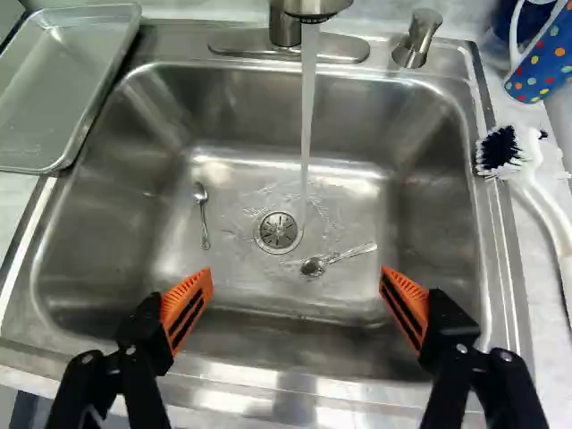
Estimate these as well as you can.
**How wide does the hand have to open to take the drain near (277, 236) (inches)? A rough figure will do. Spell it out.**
four inches

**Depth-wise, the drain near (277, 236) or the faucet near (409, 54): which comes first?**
the faucet

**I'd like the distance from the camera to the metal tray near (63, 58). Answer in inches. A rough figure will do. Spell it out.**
fourteen inches

